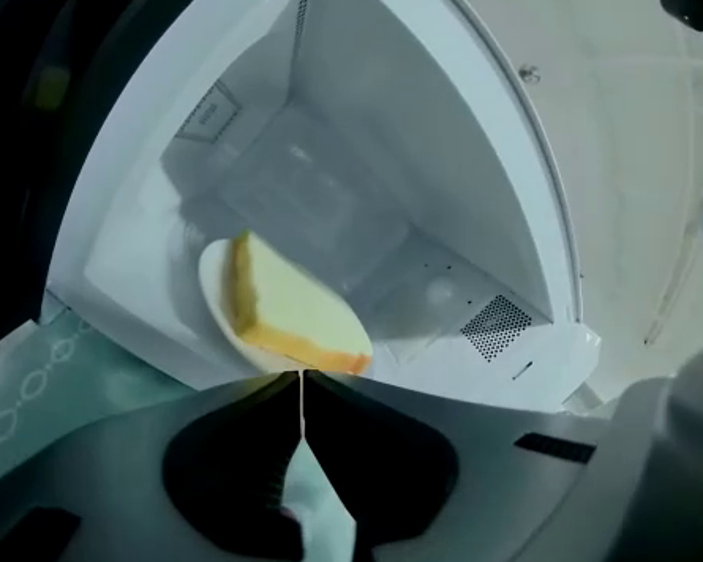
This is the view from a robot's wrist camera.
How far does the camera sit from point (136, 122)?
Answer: Roughly 0.048 m.
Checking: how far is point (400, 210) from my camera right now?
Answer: 0.375 m.
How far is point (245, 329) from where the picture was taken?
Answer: I'd say 0.112 m.
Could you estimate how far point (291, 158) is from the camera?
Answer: Looks like 0.298 m.
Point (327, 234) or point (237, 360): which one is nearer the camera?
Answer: Closer: point (237, 360)
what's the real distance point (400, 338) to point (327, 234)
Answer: I'd say 0.191 m.
